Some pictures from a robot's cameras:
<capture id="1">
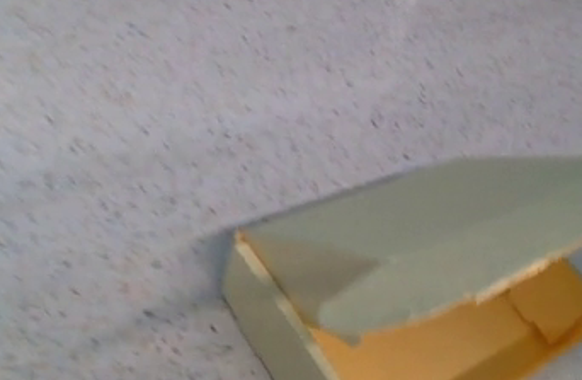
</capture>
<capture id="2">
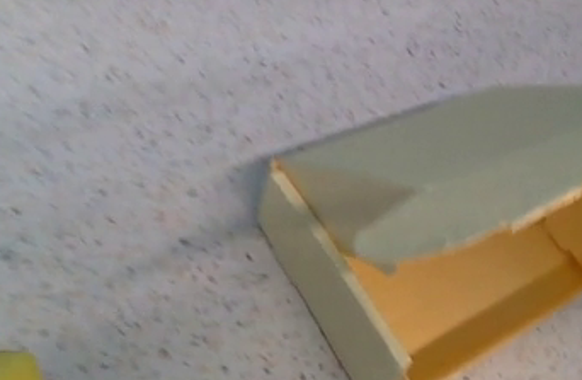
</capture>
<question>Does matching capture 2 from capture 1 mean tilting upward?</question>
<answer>no</answer>
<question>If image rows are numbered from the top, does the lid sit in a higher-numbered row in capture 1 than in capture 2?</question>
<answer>yes</answer>
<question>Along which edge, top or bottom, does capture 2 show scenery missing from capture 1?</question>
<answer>bottom</answer>
